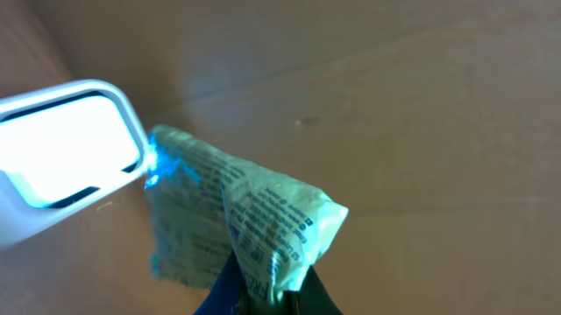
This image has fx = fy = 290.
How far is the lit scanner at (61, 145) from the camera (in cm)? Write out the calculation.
Physical span ≈ 9.1 cm
Edge pixels: (47, 87), (78, 211)
Span in pixels = √((78 − 47)² + (211 − 87)²) = 128 px
Depth = focal length × physical span ÷ span in pixels = 290 × 9.1 ÷ 128 = 20.6 cm
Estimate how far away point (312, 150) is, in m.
0.247
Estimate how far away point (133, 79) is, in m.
0.273
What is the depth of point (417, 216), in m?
0.241
